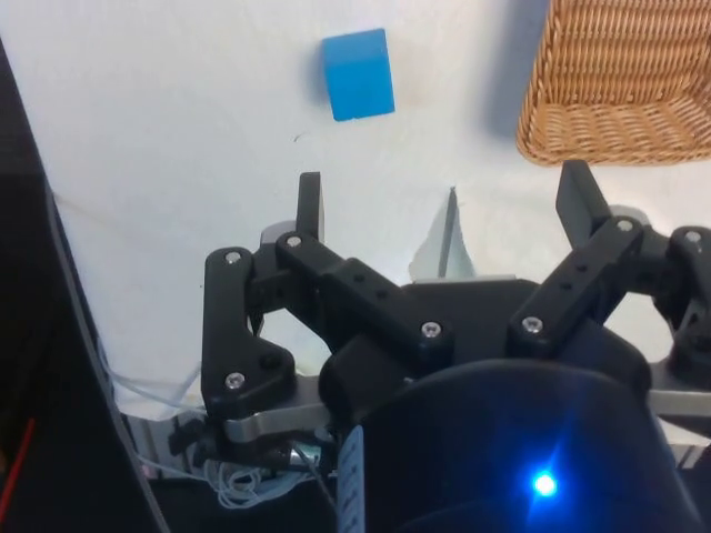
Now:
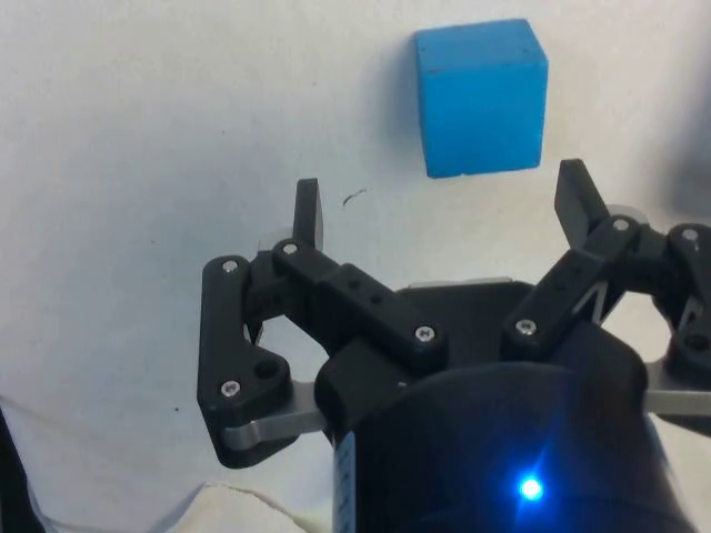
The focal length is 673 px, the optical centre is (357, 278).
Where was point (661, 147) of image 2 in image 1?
[476, 95]
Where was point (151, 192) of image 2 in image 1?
[176, 141]
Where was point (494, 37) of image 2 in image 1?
[364, 40]
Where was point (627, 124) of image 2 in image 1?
[453, 83]
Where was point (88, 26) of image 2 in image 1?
[136, 45]
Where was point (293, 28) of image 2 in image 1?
[253, 39]
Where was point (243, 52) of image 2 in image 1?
[226, 55]
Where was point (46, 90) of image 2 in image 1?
[112, 84]
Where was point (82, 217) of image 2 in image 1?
[135, 159]
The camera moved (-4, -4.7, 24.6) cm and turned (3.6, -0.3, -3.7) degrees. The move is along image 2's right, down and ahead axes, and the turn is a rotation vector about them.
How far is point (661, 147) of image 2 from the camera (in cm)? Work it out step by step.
Match in image 1: (476, 95)
Lens distortion: small
With the camera's turn undone = (476, 95) rotated by (-3.6, 0.3, 3.7) degrees = (488, 148)
Shift in x = 488 - 661 = -173 px
Pixels from centre = 488 - 357 = 131 px
Depth = (focal length × move right - pixels from centre × move ahead) / shift = (673 × (-4) - 131 × 24.6) / (-173) = (-2692 - 3222.6) / (-173) = -5914.6 / (-173) = 34.2 cm
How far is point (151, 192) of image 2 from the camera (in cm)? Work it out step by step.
Match in image 1: (176, 141)
Lens distortion: small
With the camera's turn undone = (176, 141) rotated by (-3.6, 0.3, 3.7) degrees = (190, 174)
Shift in x = 190 - 151 = 39 px
Pixels from centre = 190 - 357 = -167 px
Depth = (focal length × move right - pixels from centre × move ahead) / shift = (673 × (-4) - (-167) × 24.6) / 39 = (-2692 - (-4108.2)) / 39 = 1416.2 / 39 = 36.3 cm
